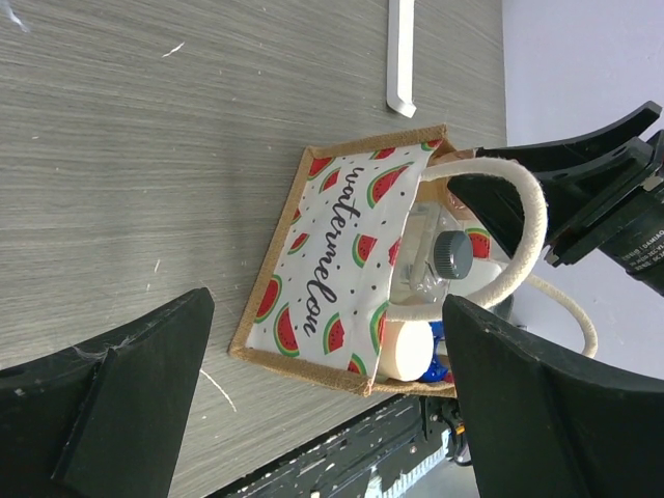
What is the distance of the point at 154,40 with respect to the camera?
1.029ft

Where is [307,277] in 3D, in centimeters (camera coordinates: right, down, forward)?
(-2.0, 2.2, 33.9)

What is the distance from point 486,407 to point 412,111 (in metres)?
0.47

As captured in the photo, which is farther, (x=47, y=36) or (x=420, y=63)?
(x=420, y=63)

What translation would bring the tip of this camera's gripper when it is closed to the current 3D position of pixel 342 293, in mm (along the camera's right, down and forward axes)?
(10, 15, 154)

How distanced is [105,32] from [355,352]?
28.8 cm

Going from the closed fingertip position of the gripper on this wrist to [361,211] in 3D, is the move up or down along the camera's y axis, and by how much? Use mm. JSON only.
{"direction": "up", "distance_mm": 49}

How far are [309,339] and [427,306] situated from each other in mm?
107

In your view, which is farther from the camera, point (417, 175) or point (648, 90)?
point (648, 90)

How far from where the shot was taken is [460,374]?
129mm

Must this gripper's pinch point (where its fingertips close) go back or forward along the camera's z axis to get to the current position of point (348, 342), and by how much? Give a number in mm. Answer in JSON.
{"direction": "forward", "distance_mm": 135}

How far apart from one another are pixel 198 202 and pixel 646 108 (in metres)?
0.33

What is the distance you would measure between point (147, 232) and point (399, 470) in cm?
44.2

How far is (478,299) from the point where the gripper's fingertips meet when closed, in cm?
10.3

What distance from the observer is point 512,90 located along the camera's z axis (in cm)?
83.6

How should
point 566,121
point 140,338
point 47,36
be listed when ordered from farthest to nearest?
1. point 566,121
2. point 47,36
3. point 140,338

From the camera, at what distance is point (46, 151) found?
0.866ft

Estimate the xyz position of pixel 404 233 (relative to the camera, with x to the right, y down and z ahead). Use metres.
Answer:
(0.052, -0.012, 0.296)

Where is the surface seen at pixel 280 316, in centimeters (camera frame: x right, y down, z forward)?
(-4.3, 5.6, 34.3)

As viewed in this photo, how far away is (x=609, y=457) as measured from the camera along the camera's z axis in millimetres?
63

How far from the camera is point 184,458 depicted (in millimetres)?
329

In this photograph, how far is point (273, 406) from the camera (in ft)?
1.29

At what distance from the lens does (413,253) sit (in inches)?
11.46

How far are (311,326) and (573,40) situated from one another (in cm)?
78.2

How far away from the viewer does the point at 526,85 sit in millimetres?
815

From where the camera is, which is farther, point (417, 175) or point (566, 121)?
point (566, 121)

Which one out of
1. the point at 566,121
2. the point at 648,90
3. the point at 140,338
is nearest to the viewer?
the point at 140,338
